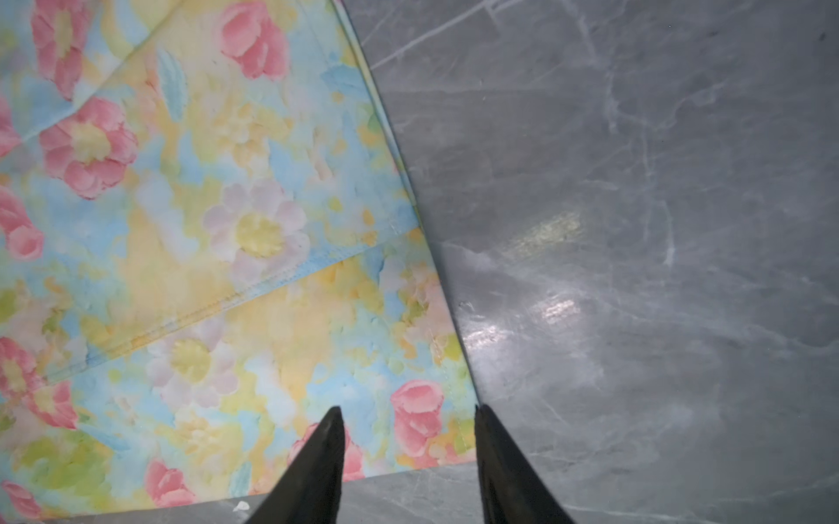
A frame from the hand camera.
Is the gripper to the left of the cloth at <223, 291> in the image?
No

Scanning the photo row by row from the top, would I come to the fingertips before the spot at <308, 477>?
Yes.

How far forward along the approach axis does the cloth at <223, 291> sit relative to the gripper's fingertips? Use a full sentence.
The forward distance from the fingertips along the gripper's axis to the cloth at <223, 291> is 7.4 cm.

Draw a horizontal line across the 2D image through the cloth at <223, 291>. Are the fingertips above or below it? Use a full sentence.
The fingertips appear below the cloth at <223, 291> in the 2D image.

